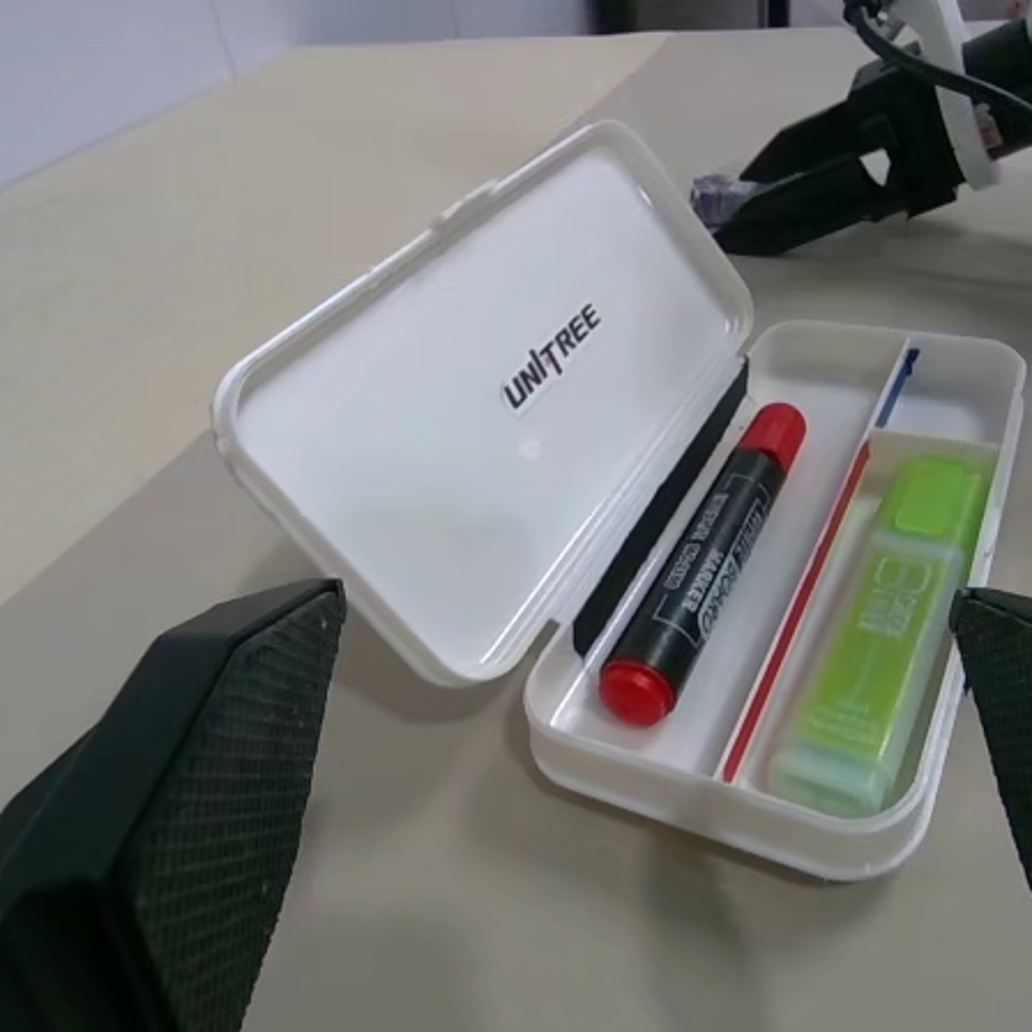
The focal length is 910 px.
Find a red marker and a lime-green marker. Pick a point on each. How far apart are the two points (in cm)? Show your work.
Red marker: at (706, 565), depth ≈ 22.8 cm
Lime-green marker: at (881, 625), depth ≈ 20.6 cm
Difference in the image plane ≈ 3.9 cm
Depth difference = 22.8 - 20.6 = 2.2 cm
Distance = sqrt(difference in the image plane^2 + depth difference^2) = sqrt(3.9^2 + 2.2^2) = 4.5 cm
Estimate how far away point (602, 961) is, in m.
0.175
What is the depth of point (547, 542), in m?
0.226
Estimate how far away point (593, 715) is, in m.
0.216
